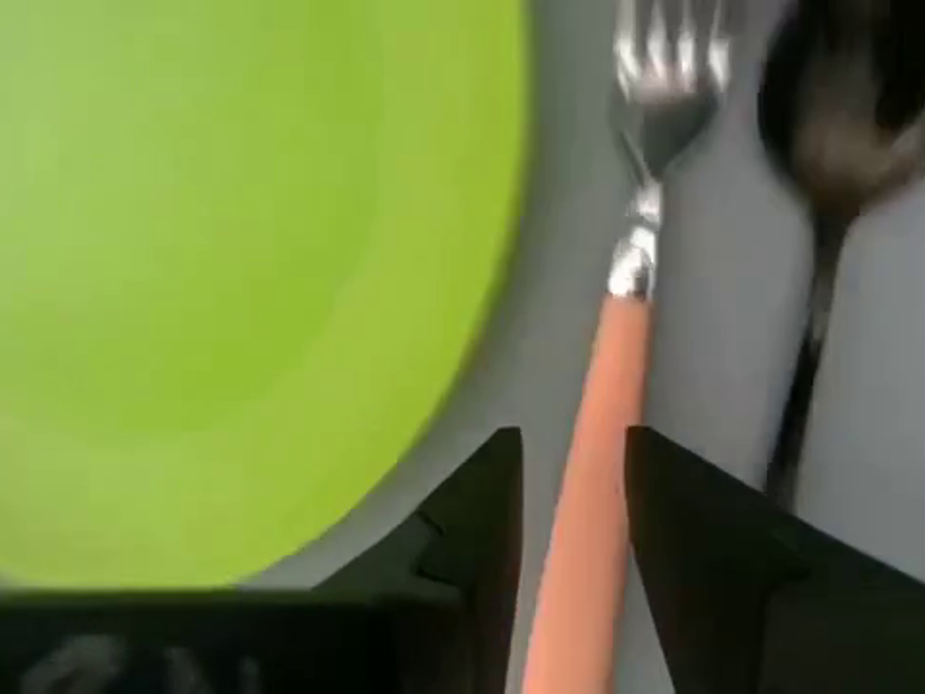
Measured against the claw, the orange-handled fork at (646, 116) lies right.
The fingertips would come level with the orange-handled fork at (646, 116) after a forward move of 4cm.
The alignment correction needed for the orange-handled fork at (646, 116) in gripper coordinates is 2cm to the right and 5cm up.
